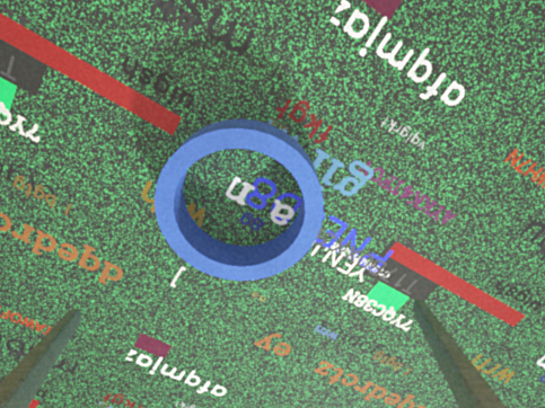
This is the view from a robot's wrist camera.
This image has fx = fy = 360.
Prompt: When you look at this photo, can you tell me which of the two, the spot at pixel (x=341, y=56) or the spot at pixel (x=388, y=213), is positioned farther away from the camera that took it?
Response: The spot at pixel (x=388, y=213).

Prompt: what is distance of the spot at pixel (x=183, y=80) to the camera
Give it in m.
Response: Around 0.200 m.

Prompt: If you stretched a string from the spot at pixel (x=107, y=54) straight to the spot at pixel (x=388, y=213), how long would it be? Give it in m.
Response: Around 0.192 m.

Prompt: Which is closer: the spot at pixel (x=107, y=54), the spot at pixel (x=77, y=395)?
Response: The spot at pixel (x=107, y=54).

Prompt: From where this photo was taken, how far away is the spot at pixel (x=81, y=351)? Give it in m.
Response: Around 0.287 m.

Prompt: For this image, is the spot at pixel (x=216, y=328) less than 0.12 m away from the camera? Reply YES or NO.
Response: NO.

Prompt: How far is the spot at pixel (x=216, y=328) to the spot at pixel (x=77, y=395)? Give it in m.
Response: Around 0.144 m.

